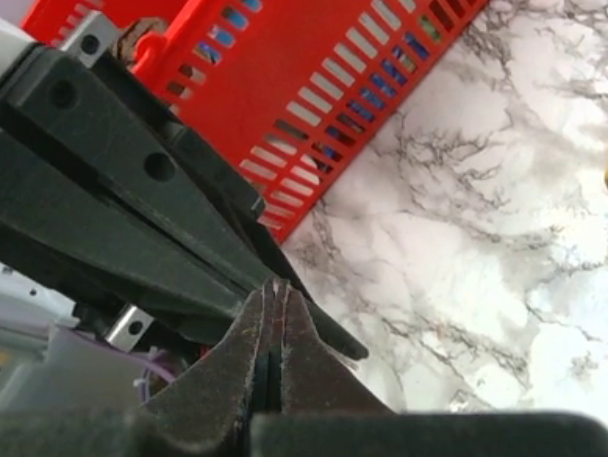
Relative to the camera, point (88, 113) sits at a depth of 17 centimeters.
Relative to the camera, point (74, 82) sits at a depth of 17 centimeters.
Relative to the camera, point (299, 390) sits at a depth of 8 centimeters.
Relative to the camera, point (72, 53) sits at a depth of 18 centimeters.
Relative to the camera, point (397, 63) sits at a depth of 53 centimeters.
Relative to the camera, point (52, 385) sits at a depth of 82 centimeters.
